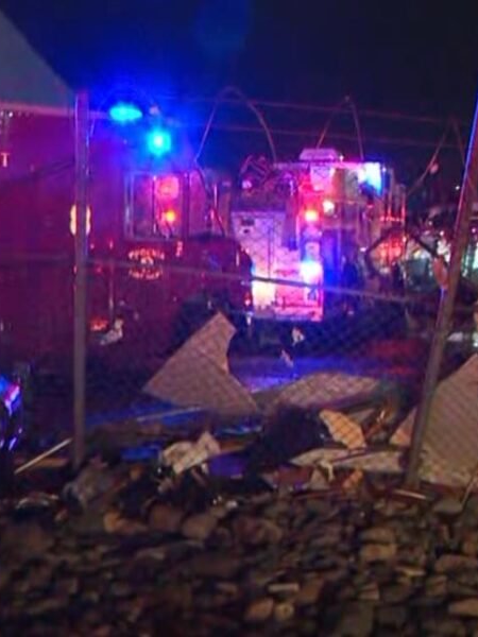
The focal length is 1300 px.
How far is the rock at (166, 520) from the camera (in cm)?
707.4
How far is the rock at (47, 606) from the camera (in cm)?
602.0
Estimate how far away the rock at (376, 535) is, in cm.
687.9
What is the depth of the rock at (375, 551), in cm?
669.9
